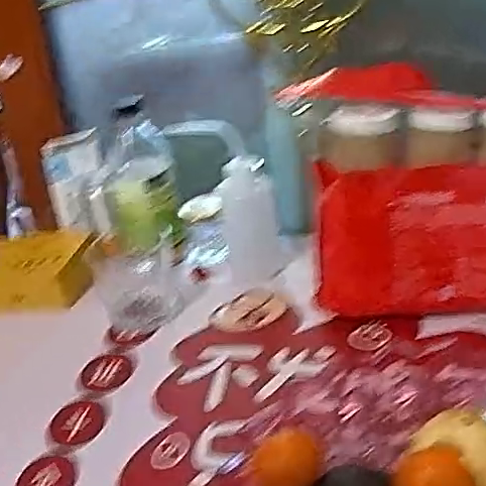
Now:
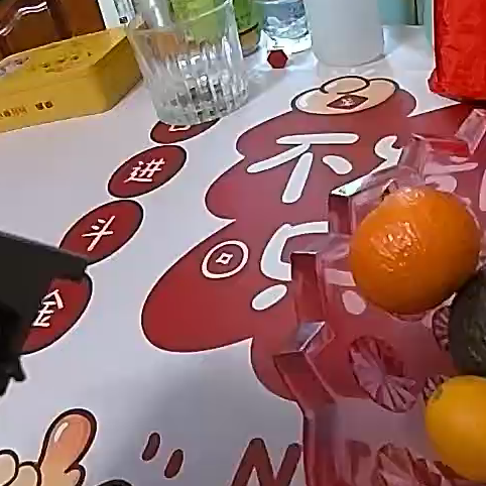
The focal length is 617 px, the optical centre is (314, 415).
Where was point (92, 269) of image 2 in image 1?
[74, 455]
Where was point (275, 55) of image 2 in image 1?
[199, 271]
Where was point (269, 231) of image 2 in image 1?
[199, 429]
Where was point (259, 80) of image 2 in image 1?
[187, 292]
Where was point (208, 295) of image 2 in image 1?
[161, 477]
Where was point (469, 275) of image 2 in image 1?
[320, 477]
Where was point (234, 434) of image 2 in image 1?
out of view
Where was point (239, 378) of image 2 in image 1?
out of view
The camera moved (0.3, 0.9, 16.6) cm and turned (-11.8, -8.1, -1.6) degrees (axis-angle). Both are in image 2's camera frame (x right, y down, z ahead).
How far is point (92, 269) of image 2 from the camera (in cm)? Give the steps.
In image 1: (74, 455)
Lens distortion: too large to triangulate
Estimated depth ~ 33.8 cm
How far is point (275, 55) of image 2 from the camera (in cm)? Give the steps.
In image 1: (199, 271)
Lens distortion: too large to triangulate
Estimated depth ~ 45.8 cm
